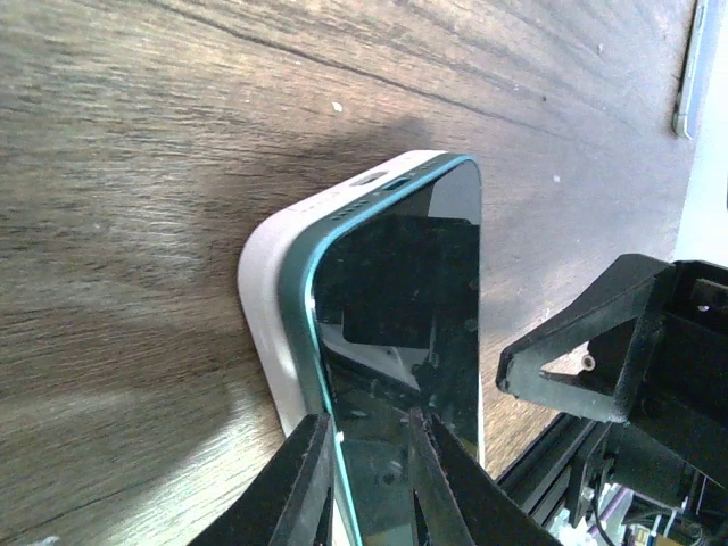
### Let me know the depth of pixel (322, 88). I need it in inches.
4.0

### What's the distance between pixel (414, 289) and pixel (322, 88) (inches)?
2.0

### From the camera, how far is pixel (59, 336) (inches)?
2.8

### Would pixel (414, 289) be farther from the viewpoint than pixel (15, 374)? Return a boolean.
True

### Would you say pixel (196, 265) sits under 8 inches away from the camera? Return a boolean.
True

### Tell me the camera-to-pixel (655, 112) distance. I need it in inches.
14.0

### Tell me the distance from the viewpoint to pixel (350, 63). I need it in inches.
4.2

